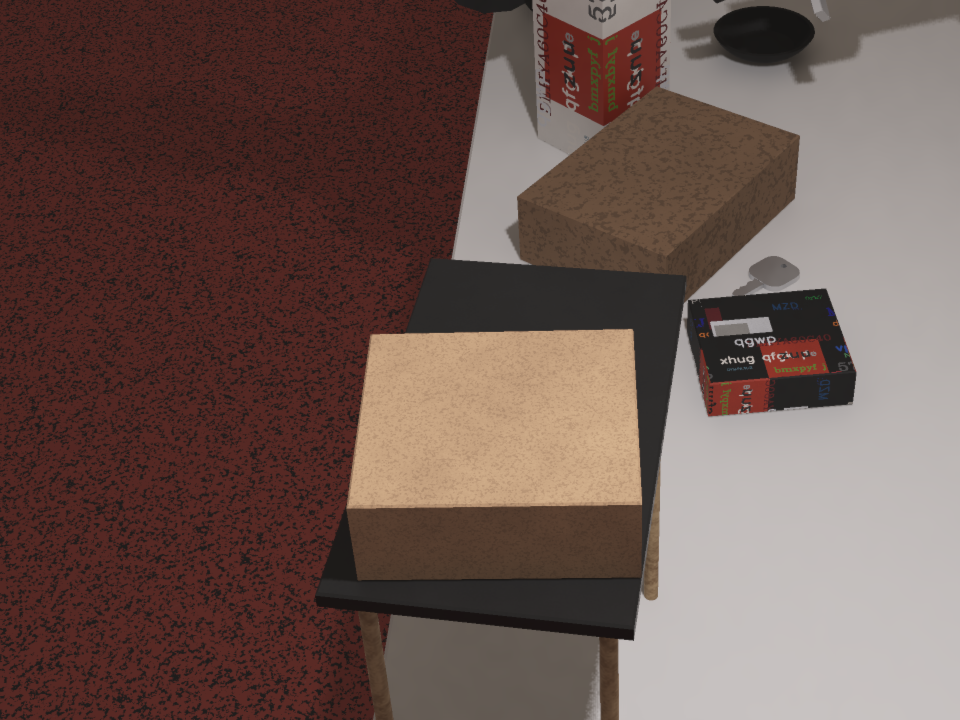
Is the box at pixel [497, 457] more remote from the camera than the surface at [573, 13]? Nope
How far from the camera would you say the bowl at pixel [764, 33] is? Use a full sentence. The distance between the lens and the bowl at pixel [764, 33] is 124.5 cm.
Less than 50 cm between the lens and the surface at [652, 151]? Nope
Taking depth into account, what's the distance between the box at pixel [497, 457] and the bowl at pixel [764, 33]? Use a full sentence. In the real scene, the box at pixel [497, 457] and the bowl at pixel [764, 33] are separated by 75.1 cm, point to point.
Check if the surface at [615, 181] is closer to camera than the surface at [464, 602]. Nope
